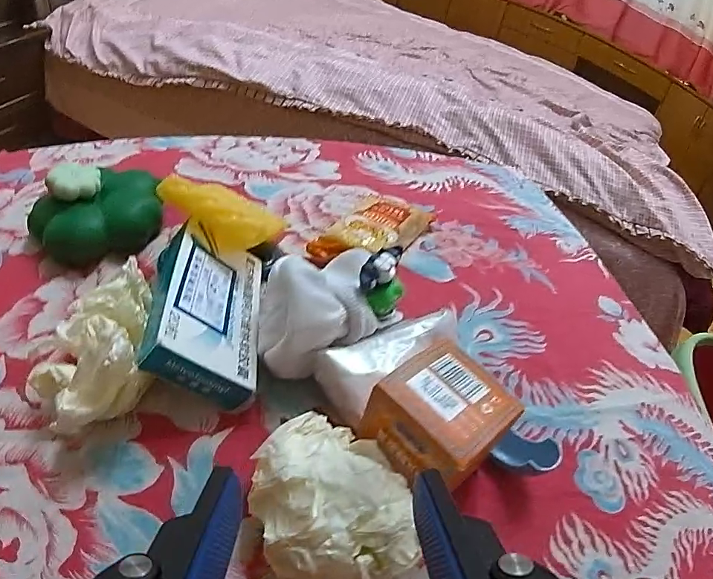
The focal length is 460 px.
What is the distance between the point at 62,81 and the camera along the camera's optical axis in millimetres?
1119

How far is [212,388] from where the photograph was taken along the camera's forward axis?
0.581ft

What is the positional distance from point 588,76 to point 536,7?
0.608 m

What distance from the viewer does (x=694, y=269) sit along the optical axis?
2.063 ft

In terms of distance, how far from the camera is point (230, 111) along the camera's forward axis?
0.894 m

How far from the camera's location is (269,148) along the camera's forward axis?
0.395m

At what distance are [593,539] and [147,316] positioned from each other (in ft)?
0.764

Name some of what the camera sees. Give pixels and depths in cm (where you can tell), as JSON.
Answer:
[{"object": "silver foil packet", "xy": [384, 346], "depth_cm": 20.2}, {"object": "orange snack wrapper", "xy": [376, 224], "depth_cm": 28.8}, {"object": "pink cover", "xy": [376, 56]}, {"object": "crumpled cream paper wad", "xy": [339, 517], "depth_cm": 12.1}, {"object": "yellow bag", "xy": [220, 212], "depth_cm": 21.3}, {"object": "orange box", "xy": [443, 413], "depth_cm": 15.2}]

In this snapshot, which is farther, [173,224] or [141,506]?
[173,224]

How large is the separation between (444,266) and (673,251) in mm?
575

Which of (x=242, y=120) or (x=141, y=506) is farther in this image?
(x=242, y=120)

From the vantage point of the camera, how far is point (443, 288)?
0.949ft

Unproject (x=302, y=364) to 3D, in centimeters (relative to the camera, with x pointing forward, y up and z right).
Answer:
(19.3, -3.2, -2.3)

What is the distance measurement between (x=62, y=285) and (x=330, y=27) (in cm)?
143.4

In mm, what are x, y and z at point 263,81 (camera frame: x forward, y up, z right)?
(859, 433, -182)

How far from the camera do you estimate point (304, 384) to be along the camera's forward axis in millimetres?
210

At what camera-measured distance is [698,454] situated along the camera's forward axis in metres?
0.226

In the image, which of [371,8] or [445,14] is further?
[445,14]
